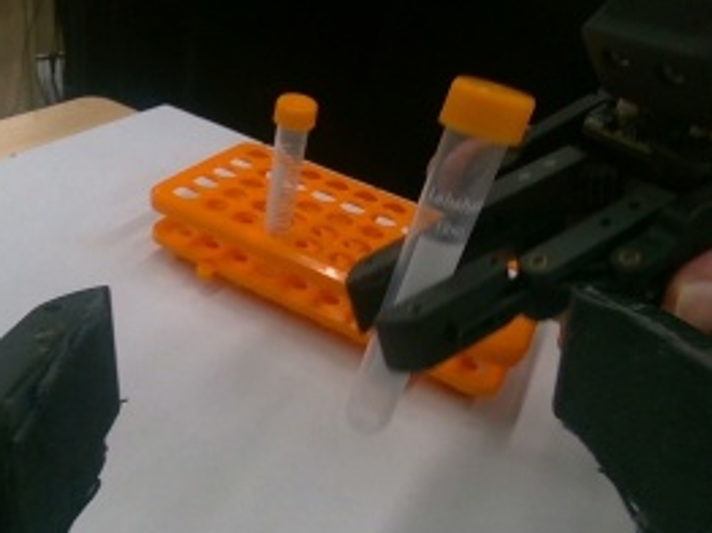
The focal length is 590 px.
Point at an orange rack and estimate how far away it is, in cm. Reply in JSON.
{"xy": [292, 265], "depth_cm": 34.3}
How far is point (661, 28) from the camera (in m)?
0.159
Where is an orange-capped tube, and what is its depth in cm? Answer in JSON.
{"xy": [294, 112], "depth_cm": 29.8}
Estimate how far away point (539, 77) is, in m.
0.902
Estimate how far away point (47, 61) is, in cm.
172.3
